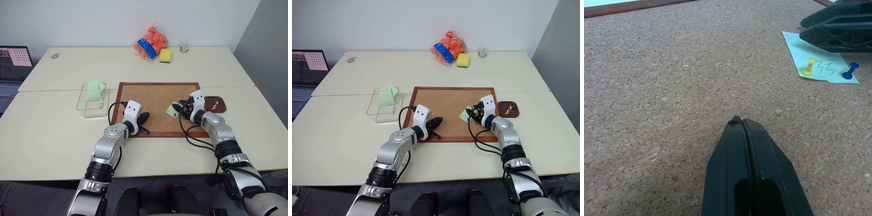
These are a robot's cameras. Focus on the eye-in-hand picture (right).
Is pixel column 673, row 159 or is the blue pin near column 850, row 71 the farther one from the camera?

blue pin near column 850, row 71

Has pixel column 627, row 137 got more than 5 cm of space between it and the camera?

yes

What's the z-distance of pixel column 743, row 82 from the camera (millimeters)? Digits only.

131

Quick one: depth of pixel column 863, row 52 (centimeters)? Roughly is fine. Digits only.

15

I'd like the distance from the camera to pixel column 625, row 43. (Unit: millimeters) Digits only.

146

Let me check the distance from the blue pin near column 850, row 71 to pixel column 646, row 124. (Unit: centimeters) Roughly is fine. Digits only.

16

